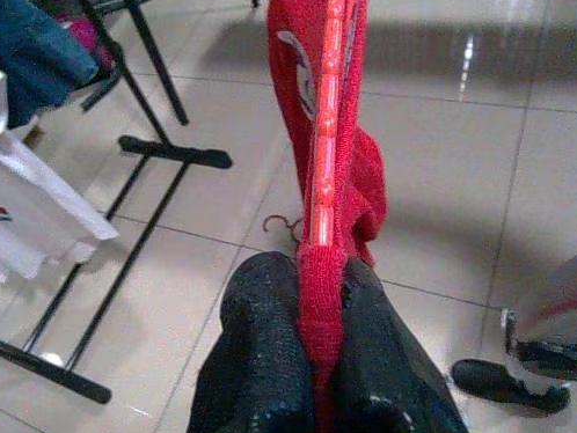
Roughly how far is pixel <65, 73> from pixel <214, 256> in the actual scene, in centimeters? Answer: Approximately 50.5 centimeters.
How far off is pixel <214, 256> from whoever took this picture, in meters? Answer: About 1.106 meters.
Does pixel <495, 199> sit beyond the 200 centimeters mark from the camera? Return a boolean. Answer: False
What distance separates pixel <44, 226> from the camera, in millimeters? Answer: About 860 millimeters.
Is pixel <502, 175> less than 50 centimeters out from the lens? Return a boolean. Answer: False
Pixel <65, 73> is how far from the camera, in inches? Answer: Close to 31.4 inches.
